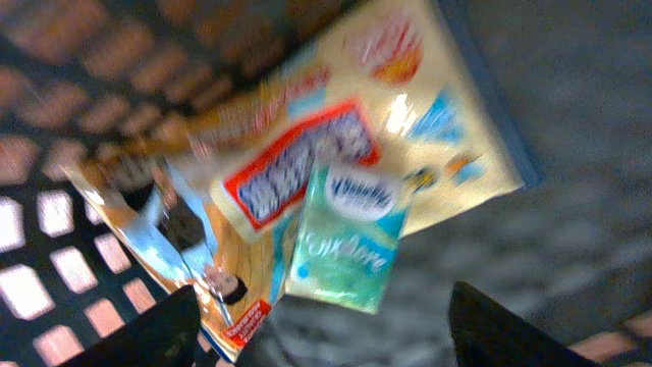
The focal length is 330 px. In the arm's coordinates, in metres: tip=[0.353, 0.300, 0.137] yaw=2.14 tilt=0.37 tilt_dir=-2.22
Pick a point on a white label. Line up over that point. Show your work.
White label: at (361, 194)
Where the gripper would land: (344, 236)
Error right in the picture ≈ 0.008 m
Error up in the picture ≈ 0.022 m
Picture right, in the arm's axes = (cos(yaw), sin(yaw)) = (cos(2.14), sin(2.14)) = (-0.539, 0.842)
Picture up, in the arm's axes = (-sin(yaw), cos(yaw)) = (-0.842, -0.539)
Move = error right × picture right + error up × picture up = 0.008 × (-0.539, 0.842) + 0.022 × (-0.842, -0.539) = (-0.023, -0.005) m
Target = tip + move = (0.353, 0.300) + (-0.023, -0.005) = (0.330, 0.295) m
Length of the move = √((-0.023)² + (-0.005)²) = 0.024 m
Already lined up (within 0.02 m)? 0.024 ≥ 0.02, so no
